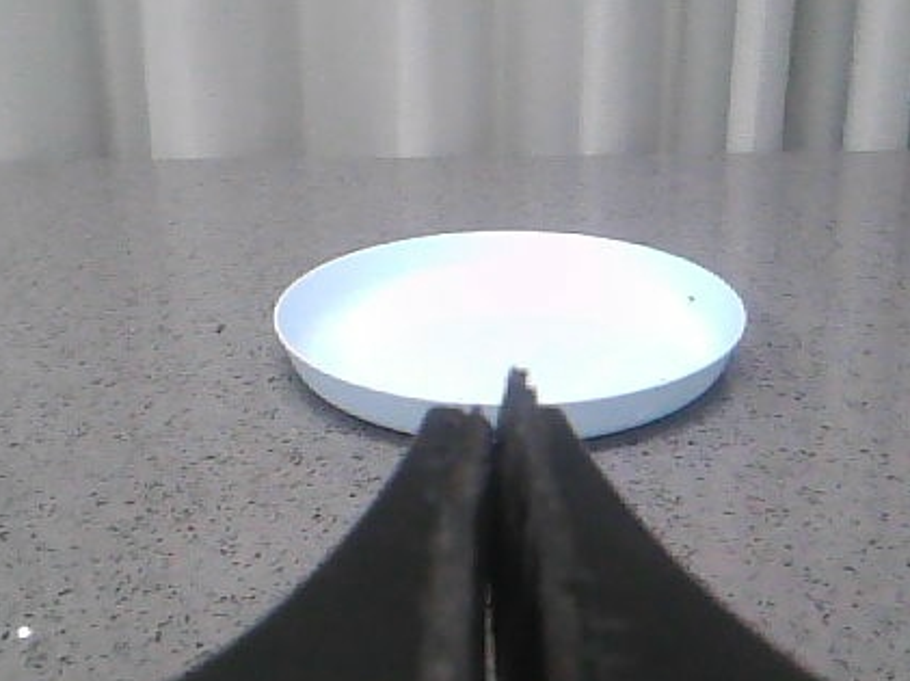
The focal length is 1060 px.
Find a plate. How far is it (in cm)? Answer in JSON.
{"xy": [619, 331], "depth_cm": 45.1}
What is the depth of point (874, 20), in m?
0.761
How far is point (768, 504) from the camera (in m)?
0.321
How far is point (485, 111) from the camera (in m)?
0.767
